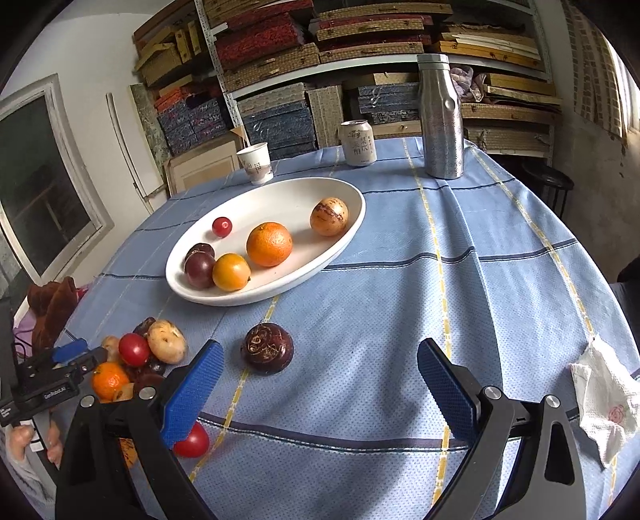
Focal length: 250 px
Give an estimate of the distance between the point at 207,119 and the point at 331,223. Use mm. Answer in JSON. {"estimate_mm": 1536}
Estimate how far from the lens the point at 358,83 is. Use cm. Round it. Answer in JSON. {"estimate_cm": 103}
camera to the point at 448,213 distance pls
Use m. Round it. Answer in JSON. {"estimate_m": 0.27}
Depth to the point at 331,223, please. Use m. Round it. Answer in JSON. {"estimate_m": 0.25}
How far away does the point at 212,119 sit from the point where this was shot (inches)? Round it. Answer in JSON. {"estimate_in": 48}
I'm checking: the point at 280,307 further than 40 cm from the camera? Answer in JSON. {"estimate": false}
